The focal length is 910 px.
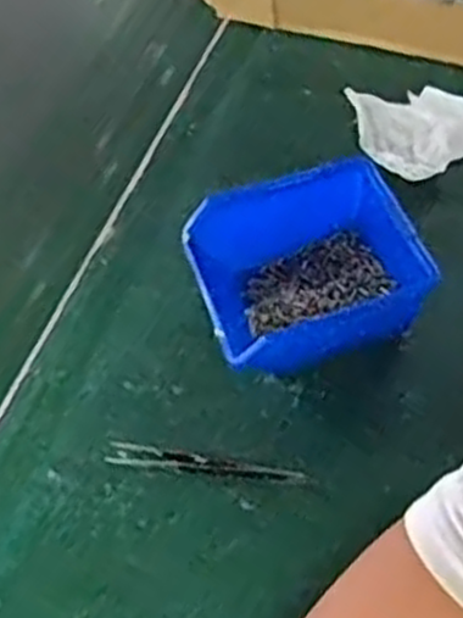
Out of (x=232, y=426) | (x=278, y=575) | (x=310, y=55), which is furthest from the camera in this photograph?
(x=310, y=55)

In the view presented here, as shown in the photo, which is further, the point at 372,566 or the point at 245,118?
the point at 245,118

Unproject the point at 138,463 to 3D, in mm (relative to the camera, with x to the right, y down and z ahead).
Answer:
(-53, 89, 550)

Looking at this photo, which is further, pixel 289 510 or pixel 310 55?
pixel 310 55

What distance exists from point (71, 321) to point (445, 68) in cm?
38.0

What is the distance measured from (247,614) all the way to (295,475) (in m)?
0.079

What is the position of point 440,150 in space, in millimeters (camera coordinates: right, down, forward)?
(158, -120, 673)

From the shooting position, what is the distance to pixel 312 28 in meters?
0.779

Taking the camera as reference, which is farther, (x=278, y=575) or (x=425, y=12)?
(x=425, y=12)

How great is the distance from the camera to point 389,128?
2.298ft

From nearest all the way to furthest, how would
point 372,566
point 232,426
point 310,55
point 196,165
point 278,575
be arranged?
1. point 372,566
2. point 278,575
3. point 232,426
4. point 196,165
5. point 310,55

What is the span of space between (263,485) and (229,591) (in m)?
0.060

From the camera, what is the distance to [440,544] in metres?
0.407

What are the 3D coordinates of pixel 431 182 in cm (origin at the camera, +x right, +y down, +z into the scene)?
(15.0, -9.5, 66.9)

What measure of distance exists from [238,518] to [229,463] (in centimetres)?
3.5

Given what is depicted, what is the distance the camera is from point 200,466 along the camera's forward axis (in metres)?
0.542

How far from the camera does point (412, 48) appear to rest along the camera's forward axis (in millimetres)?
755

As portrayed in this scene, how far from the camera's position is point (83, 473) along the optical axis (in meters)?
0.553

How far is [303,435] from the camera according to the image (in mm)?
545

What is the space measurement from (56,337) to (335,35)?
1.194ft

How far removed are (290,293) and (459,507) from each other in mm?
225

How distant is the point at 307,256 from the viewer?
0.630 metres

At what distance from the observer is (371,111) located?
719 millimetres
